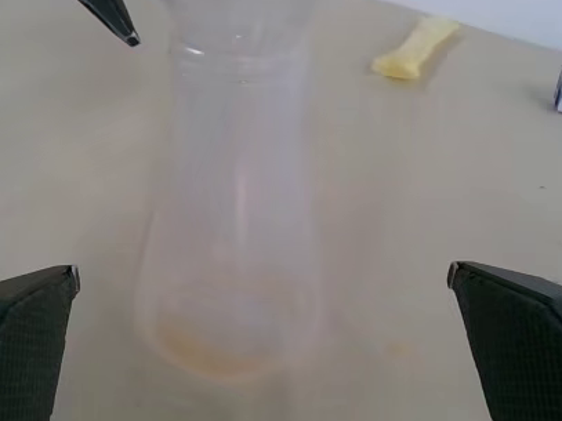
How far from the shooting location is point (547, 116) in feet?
1.734

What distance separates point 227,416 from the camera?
21.1 centimetres

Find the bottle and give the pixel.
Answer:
(235, 196)

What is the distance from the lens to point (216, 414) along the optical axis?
0.691 feet

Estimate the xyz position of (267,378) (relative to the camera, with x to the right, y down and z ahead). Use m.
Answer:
(-0.006, 0.072, 0.230)

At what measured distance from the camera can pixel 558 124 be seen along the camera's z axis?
516 mm

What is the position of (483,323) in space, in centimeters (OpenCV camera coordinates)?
(3.4, 1.9, 9.3)

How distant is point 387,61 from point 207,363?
0.408 meters

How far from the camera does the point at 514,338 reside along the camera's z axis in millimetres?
83

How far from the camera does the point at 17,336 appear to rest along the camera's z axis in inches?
2.77

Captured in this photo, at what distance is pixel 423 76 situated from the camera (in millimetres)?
573

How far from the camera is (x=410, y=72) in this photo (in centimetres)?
54.8
